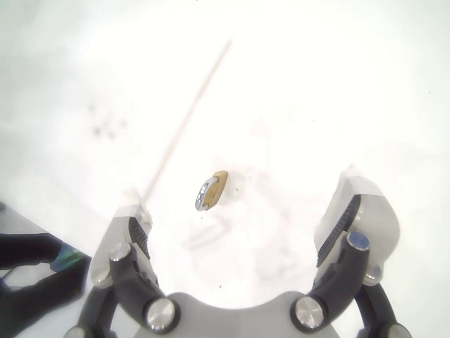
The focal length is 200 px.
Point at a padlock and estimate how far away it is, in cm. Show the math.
Pixel: (211, 190)
Edges: (201, 211), (221, 170)
Span in the image = sqrt((221 - 201)**2 + (211 - 170)**2) = 46 px
True span ~ 5.2 cm
Depth = focal length * true span / span in the image = 200 * 5.2 / 46 = 22.6 cm
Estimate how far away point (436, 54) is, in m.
0.187
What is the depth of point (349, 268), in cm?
7.2
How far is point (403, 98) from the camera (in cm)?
20.0
